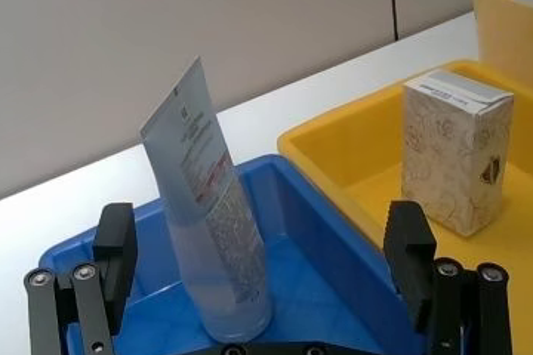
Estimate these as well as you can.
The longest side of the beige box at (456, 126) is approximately 3.9 in.
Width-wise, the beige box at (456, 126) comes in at 2.6 in.
